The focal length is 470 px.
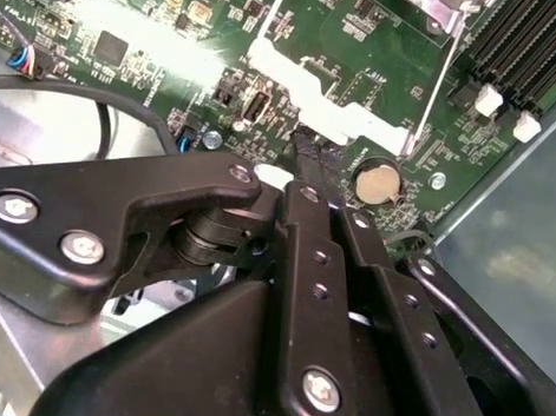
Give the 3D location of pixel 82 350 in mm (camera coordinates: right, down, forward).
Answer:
(-29, 21, 70)

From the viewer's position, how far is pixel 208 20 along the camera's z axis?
0.172 metres

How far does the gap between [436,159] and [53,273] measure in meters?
0.174

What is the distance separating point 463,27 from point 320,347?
148 millimetres

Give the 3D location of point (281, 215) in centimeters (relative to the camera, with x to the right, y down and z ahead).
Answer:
(0.1, 0.2, 11.1)

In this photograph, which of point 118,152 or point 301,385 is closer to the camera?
point 301,385

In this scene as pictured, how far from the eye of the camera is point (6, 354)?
0.221 ft

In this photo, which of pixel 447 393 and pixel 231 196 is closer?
pixel 447 393

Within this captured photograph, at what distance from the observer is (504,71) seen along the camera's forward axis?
17.9 cm

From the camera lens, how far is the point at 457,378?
0.079m

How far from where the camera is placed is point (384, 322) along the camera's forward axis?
0.091 metres

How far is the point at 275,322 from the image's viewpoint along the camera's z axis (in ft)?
0.253

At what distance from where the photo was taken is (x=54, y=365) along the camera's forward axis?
66 millimetres

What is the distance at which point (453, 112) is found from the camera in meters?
0.193

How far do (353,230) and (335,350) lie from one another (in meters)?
0.051

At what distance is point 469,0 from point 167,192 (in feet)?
0.439

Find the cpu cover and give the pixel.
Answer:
(332, 110)

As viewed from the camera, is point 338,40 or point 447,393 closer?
point 447,393
